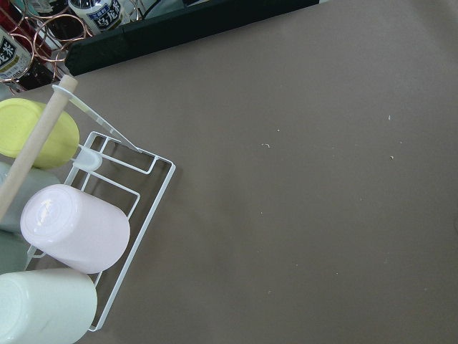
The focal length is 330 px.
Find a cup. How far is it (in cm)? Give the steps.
Location: (74, 226)
Opposite edges: (27, 203), (123, 251)
Apparent span = √((123 - 27)² + (251 - 203)²) = 107 px
True span ≈ 10.1 cm
Depth = focal length · true span / apparent span = 330 · 10.1 / 107 = 31.1 cm
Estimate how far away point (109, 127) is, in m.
0.388
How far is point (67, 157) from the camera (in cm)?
38.0
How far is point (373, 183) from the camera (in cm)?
42.2
